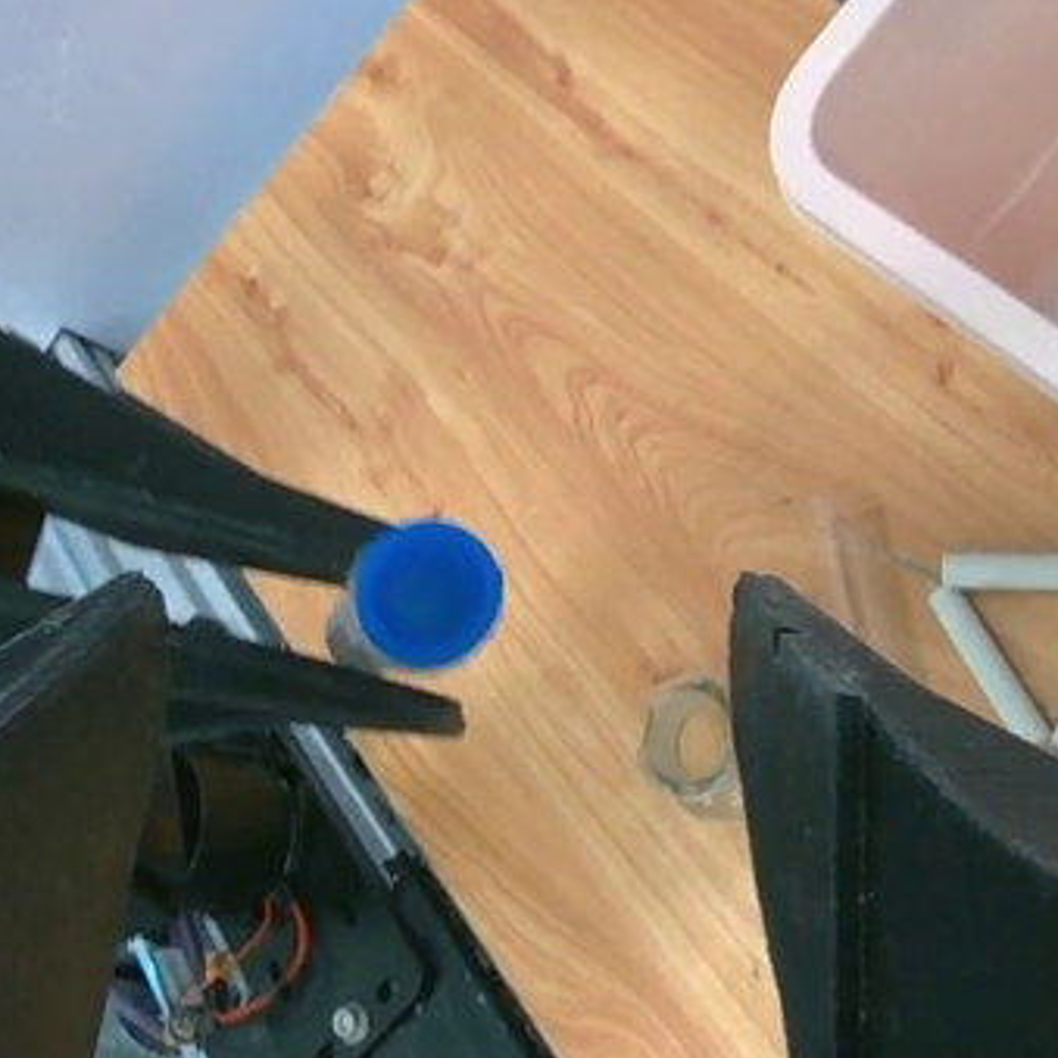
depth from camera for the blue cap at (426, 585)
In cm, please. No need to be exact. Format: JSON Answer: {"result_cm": 12}
